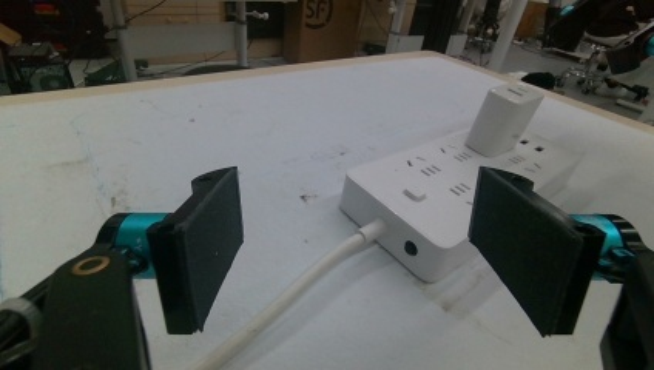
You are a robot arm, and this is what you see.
Input: The spot at x=249, y=134 to the spot at x=528, y=344, how far? I need it in m.
Output: 0.26
Input: Determine whether the spot at x=249, y=134 is positioned farther from the camera than the spot at x=597, y=241.
Output: Yes.
Input: Compared with the spot at x=569, y=99, is the spot at x=60, y=68 closer to the camera?
Output: No.
Input: Say which is more distant from the camera: the spot at x=602, y=171 or the spot at x=511, y=248.
Output: spot at x=602, y=171
Input: What depth does the camera see the spot at x=528, y=344 at? I need it in m.
Output: 0.17
